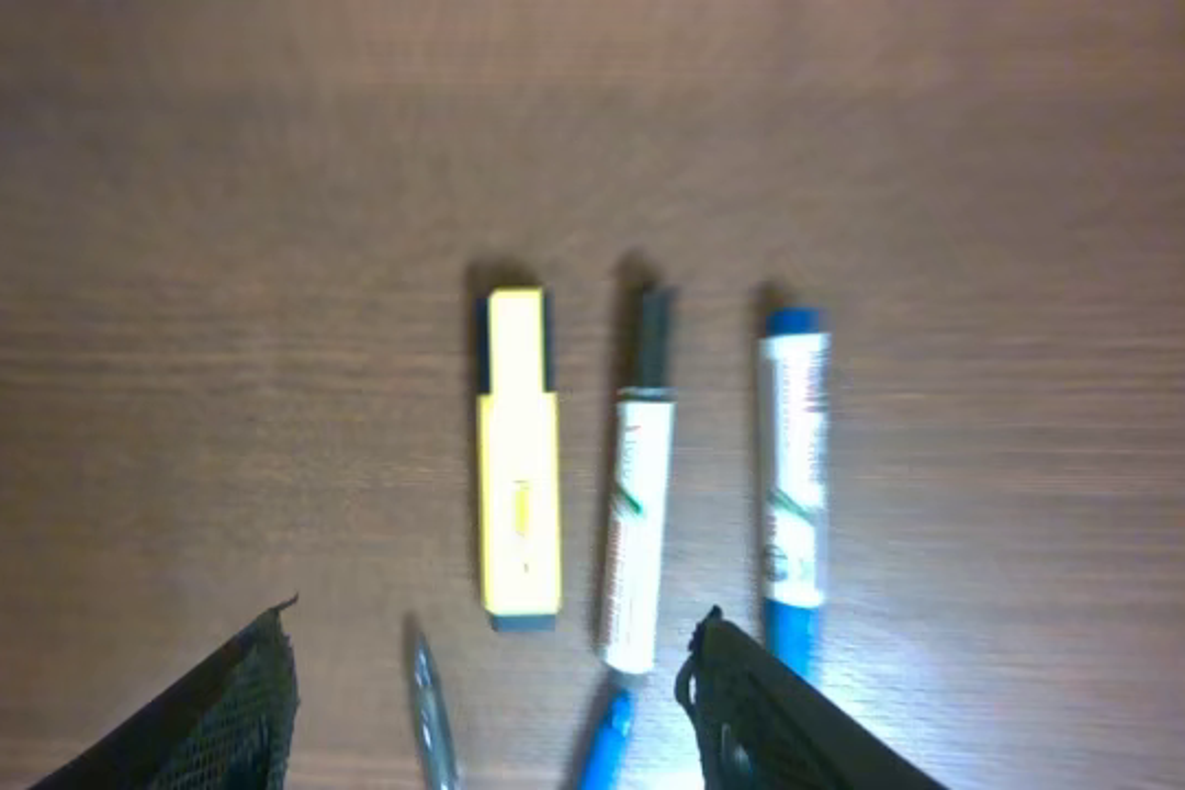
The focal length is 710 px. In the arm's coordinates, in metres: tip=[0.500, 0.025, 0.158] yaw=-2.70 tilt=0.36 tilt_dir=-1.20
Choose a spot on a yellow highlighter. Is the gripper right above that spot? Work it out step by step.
Yellow highlighter: at (518, 501)
Where the gripper would land: (485, 466)
Gap right in the picture: about 0.011 m
Gap up in the picture: about -0.012 m
Picture right, in the arm's axes = (cos(yaw), sin(yaw)) = (cos(-2.70), sin(-2.70)) = (-0.904, -0.427)
Picture up, in the arm's axes = (-sin(yaw), cos(yaw)) = (0.427, -0.904)
Move = gap right * picture right + gap up * picture up = 0.011 * (-0.904, -0.427) + (-0.012) * (0.427, -0.904) = (-0.015, 0.006) m
Goal = tip + move = (0.500, 0.025) + (-0.015, 0.006) = (0.485, 0.031) m
Length of the move = sqrt((-0.015)^2 + 0.006^2) = 0.016 m
Lined up (within 0.02 m)? 0.016 < 0.02, so yes
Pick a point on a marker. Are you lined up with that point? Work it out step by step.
Marker: at (793, 396)
Where the gripper would land: (485, 466)
Gap right in the picture: about 0.103 m
Gap up in the picture: about 0.024 m
Picture right, in the arm's axes = (cos(yaw), sin(yaw)) = (cos(-2.70), sin(-2.70)) = (-0.904, -0.427)
Picture up, in the arm's axes = (-sin(yaw), cos(yaw)) = (0.427, -0.904)
Move = gap right * picture right + gap up * picture up = 0.103 * (-0.904, -0.427) + 0.024 * (0.427, -0.904) = (-0.083, -0.066) m
Goal = tip + move = (0.500, 0.025) + (-0.083, -0.066) = (0.417, -0.041) m
Length of the move = sqrt((-0.083)^2 + (-0.066)^2) = 0.106 m
Lined up (within 0.02 m)? 0.106 >= 0.02, so no
